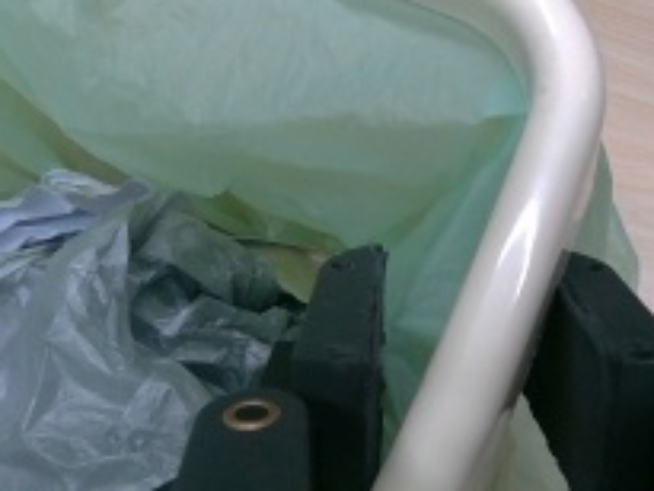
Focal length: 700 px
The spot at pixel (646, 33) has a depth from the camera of 0.28 meters.
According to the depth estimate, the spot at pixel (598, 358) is 0.07 meters from the camera.
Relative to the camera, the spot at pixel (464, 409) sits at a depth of 0.06 meters.
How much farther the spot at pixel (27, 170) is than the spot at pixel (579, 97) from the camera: 0.11 meters.
